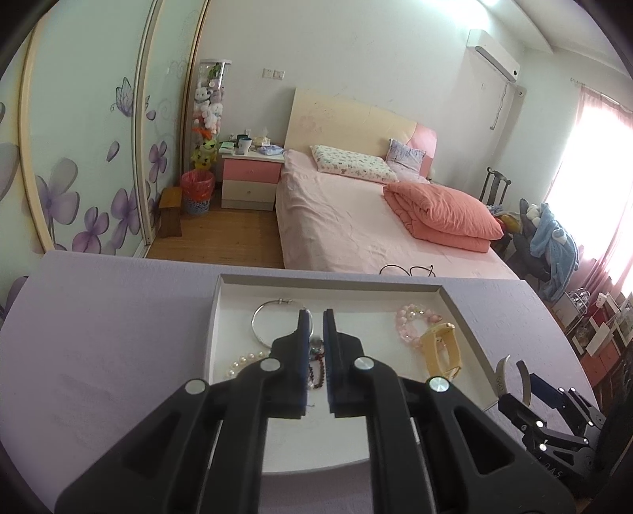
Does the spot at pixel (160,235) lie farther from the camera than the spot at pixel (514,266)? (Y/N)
N
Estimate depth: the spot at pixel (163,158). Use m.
1.3m
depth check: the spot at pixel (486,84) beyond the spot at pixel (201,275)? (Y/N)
Y
